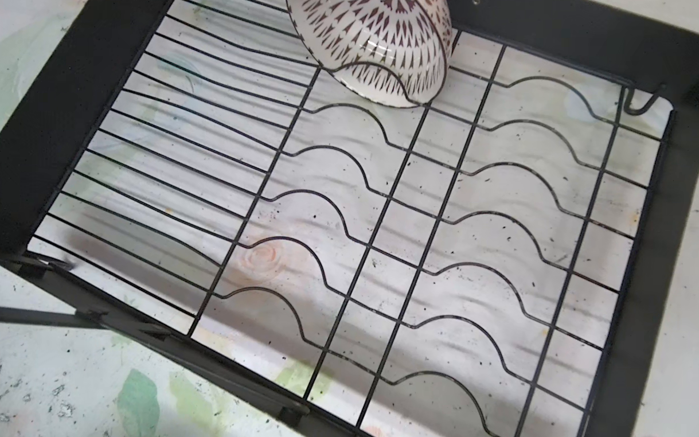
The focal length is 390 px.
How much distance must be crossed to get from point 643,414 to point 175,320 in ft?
1.072

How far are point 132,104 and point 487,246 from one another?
0.311m

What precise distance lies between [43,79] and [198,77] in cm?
9.9

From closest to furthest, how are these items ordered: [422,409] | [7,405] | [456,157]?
[422,409] → [456,157] → [7,405]

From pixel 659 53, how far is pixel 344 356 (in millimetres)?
270

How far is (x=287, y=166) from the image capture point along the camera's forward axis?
30.6cm

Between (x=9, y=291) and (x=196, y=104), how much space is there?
20.0cm

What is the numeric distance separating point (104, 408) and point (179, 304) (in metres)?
0.086

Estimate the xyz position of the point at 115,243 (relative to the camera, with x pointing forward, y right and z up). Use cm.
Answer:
(32.4, -17.9, -2.0)

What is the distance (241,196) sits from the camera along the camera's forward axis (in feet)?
1.011

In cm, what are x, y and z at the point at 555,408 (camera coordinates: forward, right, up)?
(22.2, 13.2, -11.4)

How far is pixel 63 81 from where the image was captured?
31.6 centimetres

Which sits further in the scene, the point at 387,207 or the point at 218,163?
the point at 218,163

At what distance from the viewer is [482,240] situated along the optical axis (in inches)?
9.77

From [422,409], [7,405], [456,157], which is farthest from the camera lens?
[7,405]

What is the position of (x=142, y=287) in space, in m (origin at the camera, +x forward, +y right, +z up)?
(0.309, -0.154, -0.051)

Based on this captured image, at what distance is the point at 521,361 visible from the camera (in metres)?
0.231

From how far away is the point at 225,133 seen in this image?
32.9 centimetres

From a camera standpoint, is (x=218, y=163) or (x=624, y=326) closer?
(x=624, y=326)

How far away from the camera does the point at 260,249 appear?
29.2cm

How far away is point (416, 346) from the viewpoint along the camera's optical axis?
24.8 cm

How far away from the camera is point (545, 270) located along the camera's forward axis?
23.6 cm

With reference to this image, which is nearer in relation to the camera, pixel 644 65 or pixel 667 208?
pixel 667 208
